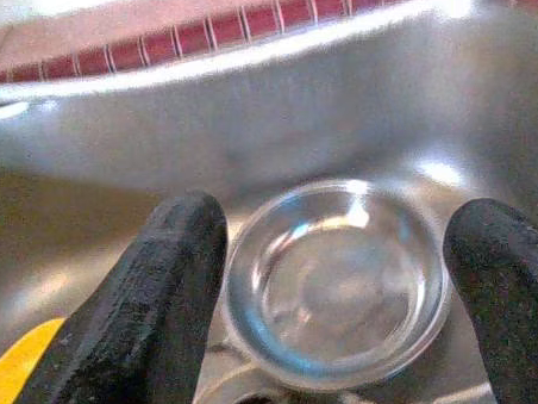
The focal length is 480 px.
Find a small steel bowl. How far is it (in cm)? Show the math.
Location: (337, 283)
Opposite edges: (311, 182), (355, 386)
Apparent size = √((355 − 311)² + (386 − 182)²) = 209 px
Physical size ≈ 13.3 cm
Depth = focal length × physical size / apparent size = 480 × 13.3 / 209 = 30.5 cm
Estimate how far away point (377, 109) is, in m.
0.298
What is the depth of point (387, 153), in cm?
32.7
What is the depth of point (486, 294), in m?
0.088
